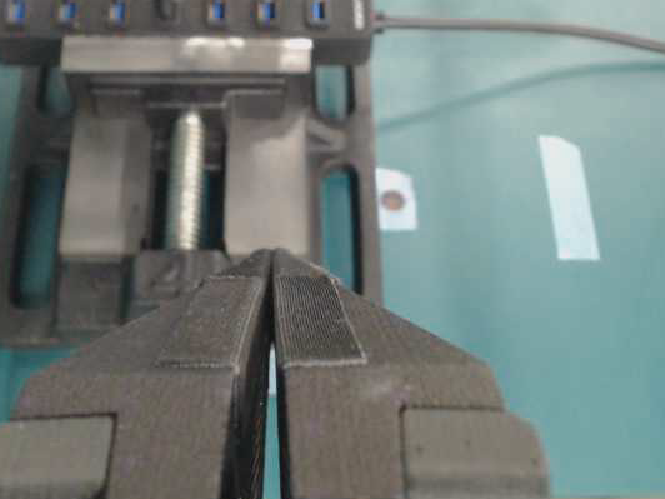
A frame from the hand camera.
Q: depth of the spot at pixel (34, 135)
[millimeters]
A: about 339mm
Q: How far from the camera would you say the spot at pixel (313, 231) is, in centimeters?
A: about 32.7cm
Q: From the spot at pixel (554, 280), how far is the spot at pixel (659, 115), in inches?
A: about 4.1in
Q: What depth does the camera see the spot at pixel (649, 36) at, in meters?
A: about 0.401m
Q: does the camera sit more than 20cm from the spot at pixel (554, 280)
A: yes
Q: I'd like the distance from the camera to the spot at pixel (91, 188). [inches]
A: about 12.2in
